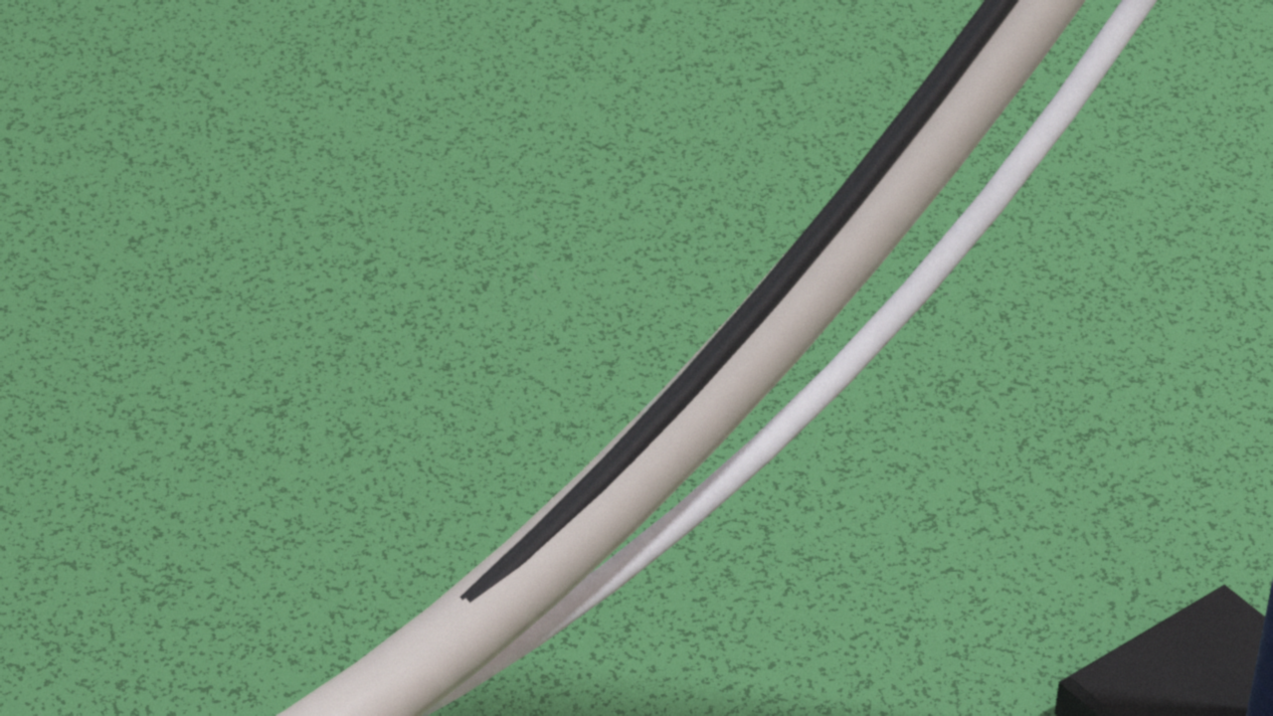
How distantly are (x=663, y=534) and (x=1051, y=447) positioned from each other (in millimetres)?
324

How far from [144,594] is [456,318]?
0.426 feet

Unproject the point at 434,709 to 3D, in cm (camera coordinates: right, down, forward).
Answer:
(-3.4, 6.0, 59.5)

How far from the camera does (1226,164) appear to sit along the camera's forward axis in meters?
1.01

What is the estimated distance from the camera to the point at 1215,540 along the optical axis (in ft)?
2.93

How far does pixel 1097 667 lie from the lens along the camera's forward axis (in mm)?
837

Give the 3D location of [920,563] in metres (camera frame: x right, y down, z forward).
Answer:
(0.072, 0.052, 0.885)

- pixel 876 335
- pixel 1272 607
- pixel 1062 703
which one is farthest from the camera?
pixel 1062 703

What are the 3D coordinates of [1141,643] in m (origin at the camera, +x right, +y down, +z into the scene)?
(0.121, 0.069, 0.844)

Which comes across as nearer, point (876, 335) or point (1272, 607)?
point (876, 335)

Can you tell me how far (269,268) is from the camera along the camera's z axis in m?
0.97

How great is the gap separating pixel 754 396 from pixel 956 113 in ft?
0.19

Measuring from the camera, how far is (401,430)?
3.014 feet

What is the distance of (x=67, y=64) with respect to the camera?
3.403 feet

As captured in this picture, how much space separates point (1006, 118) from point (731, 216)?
0.309 feet

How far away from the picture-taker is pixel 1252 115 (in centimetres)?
102.9

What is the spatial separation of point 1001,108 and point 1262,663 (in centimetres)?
24.3

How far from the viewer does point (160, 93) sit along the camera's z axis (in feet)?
3.37

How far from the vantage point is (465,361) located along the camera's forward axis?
0.94 m

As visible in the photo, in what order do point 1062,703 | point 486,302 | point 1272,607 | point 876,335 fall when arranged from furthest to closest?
point 486,302 → point 1062,703 → point 1272,607 → point 876,335

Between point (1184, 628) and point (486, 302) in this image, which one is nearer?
point (1184, 628)
